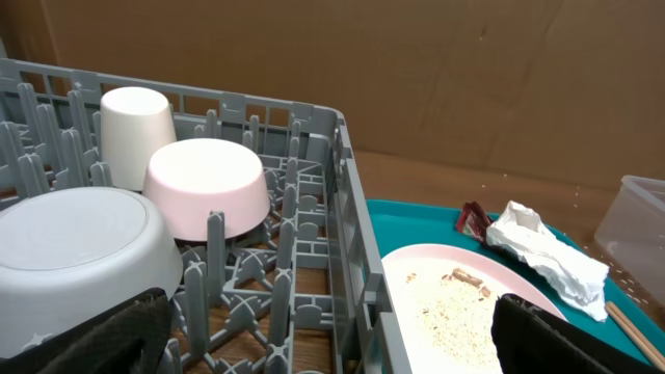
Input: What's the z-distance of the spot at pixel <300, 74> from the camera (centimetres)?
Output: I'd say 55.6 centimetres.
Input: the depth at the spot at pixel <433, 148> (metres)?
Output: Around 0.622 metres.
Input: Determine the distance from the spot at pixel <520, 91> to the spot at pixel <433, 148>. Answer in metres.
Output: roughly 0.168 metres
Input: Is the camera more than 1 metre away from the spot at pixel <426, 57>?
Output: no
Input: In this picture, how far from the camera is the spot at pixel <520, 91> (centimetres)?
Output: Roughly 56.8 centimetres.
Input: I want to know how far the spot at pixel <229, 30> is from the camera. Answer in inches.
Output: About 20.6 inches.
